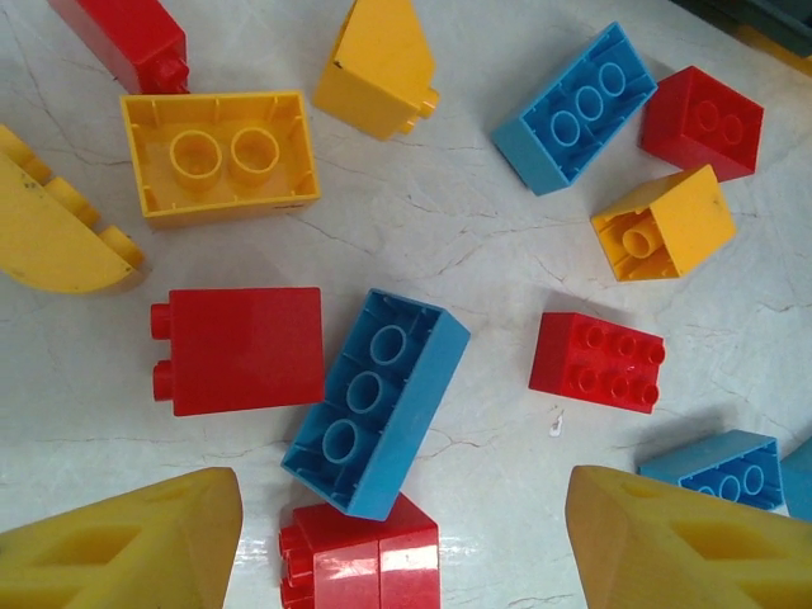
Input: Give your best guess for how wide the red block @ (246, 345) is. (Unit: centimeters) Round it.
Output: About 4cm.
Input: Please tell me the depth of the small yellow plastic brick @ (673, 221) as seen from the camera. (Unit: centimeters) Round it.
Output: About 19cm.
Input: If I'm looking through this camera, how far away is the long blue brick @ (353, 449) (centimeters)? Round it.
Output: About 14cm.
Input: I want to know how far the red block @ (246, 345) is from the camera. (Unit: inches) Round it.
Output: About 5in.
